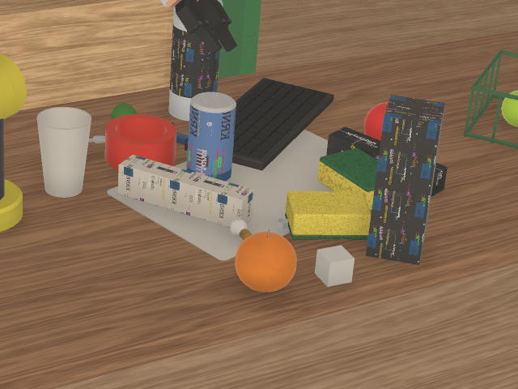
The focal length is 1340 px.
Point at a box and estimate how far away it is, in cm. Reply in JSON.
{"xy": [405, 178], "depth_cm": 173.0}
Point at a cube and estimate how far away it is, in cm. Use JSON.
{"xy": [334, 266], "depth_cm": 170.5}
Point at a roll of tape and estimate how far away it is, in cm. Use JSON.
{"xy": [140, 139], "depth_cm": 202.4}
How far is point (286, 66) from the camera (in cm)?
459.7
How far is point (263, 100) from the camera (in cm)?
217.7
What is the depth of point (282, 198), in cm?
191.9
